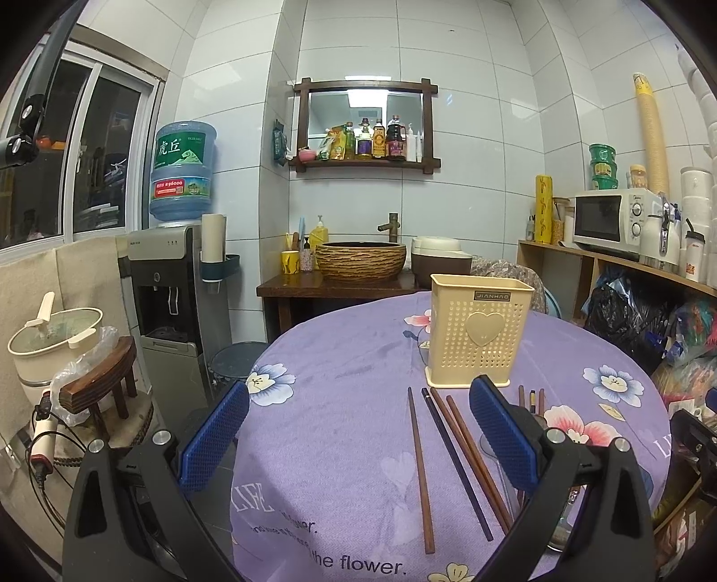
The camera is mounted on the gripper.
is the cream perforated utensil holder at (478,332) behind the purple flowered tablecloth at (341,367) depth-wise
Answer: No
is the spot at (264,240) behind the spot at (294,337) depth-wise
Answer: Yes
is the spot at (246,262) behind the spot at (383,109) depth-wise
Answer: No
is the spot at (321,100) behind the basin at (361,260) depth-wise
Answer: Yes
